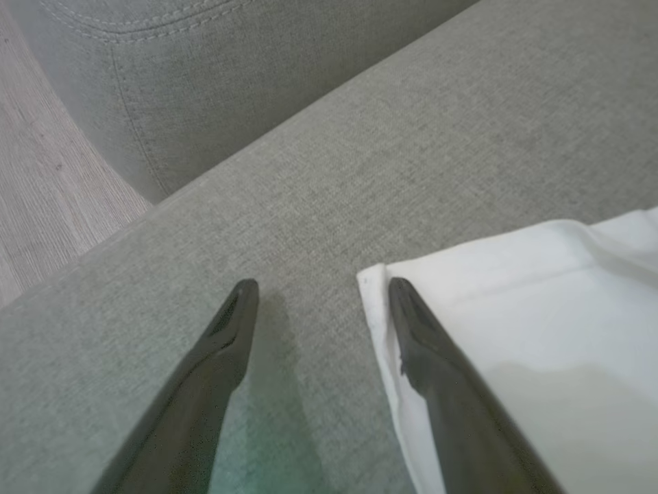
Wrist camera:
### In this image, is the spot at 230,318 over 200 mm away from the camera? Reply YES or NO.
NO

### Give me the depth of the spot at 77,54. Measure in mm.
The camera is 192 mm from the spot at 77,54.

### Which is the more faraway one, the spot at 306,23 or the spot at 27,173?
Probably the spot at 27,173.

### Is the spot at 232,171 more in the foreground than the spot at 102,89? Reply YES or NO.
YES

